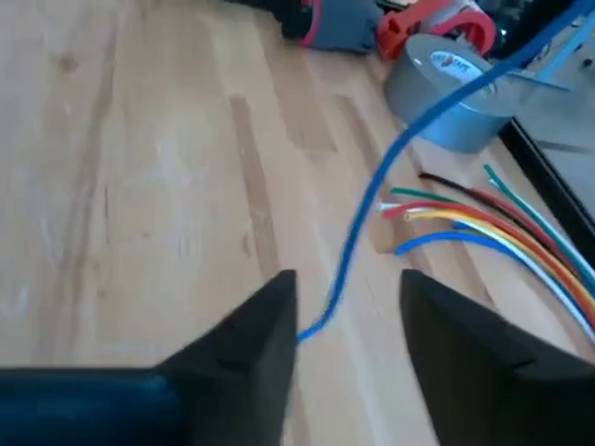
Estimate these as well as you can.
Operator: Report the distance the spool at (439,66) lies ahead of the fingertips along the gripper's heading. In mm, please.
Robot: 342 mm
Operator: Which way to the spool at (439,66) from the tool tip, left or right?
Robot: right
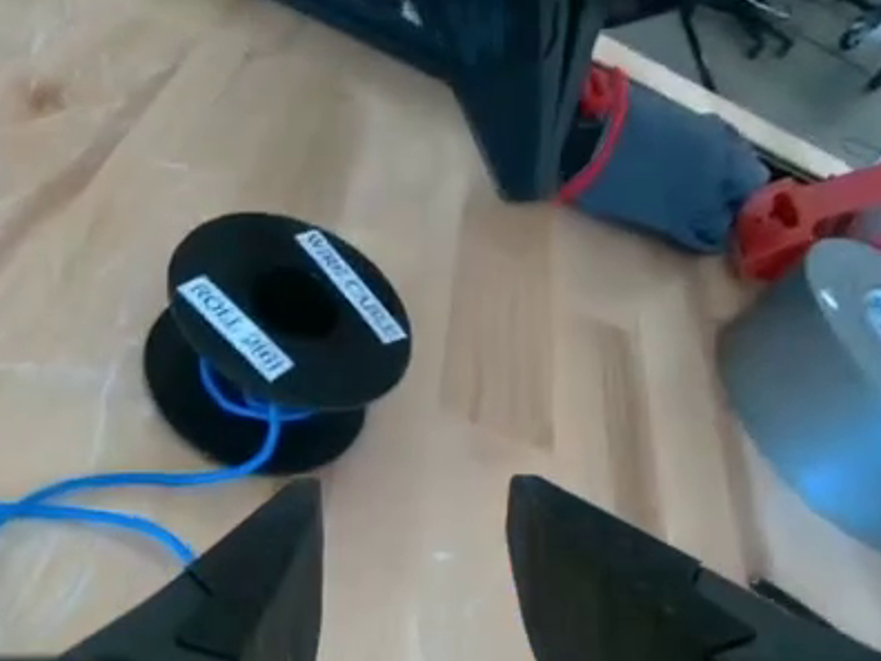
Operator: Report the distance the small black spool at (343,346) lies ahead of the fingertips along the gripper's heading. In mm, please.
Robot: 86 mm
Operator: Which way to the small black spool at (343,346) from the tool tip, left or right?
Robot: left
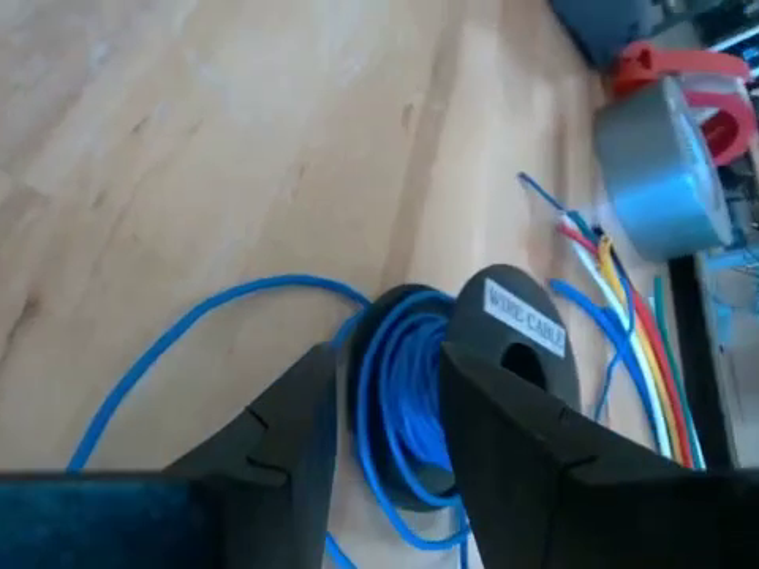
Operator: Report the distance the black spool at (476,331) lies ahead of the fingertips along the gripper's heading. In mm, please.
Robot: 18 mm
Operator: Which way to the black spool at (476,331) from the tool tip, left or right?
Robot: right
